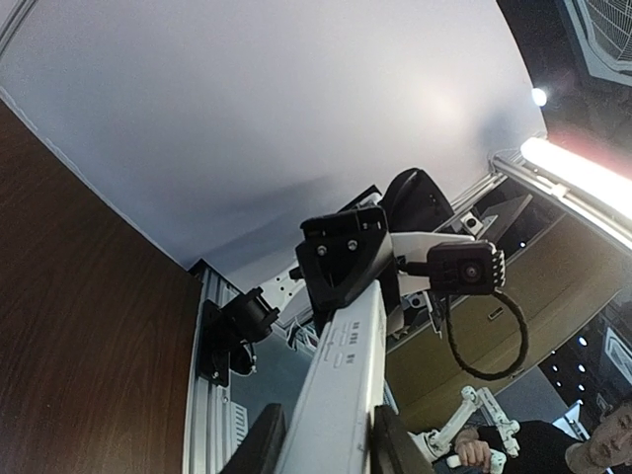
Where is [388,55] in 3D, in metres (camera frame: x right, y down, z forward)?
(0.131, -0.391, 0.596)

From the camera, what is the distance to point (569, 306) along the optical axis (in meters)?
2.097

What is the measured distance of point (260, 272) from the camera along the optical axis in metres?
0.802

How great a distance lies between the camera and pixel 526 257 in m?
2.579

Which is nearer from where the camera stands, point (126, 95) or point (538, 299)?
point (126, 95)

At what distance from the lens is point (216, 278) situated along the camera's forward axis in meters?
0.770

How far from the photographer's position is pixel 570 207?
0.520m

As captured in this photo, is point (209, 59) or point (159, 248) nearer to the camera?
point (209, 59)

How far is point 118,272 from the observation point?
499 mm

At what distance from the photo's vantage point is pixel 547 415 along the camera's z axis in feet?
8.108

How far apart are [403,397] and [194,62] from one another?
288.9 centimetres

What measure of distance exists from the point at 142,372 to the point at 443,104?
77.9cm

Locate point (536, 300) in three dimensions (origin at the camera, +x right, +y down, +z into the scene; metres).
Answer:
(1.697, 0.429, 2.271)

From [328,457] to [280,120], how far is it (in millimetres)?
641

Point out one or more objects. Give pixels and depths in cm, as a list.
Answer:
- remote (341, 395): 9.8 cm

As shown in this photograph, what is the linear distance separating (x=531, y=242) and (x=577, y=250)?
463mm

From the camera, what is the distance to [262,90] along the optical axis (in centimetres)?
59.0

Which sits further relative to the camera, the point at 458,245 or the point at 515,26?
the point at 515,26
